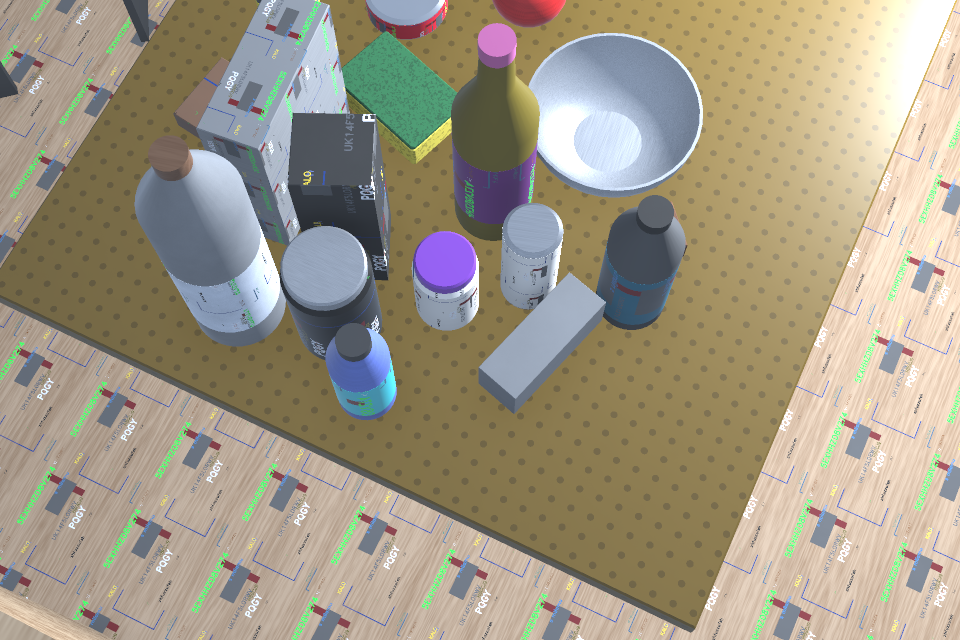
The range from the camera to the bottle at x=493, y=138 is 110.5 cm.
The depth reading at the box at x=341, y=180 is 108.3 cm.
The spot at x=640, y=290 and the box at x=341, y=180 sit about 28.1 cm from each other.
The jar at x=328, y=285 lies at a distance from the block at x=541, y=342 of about 21.0 cm.
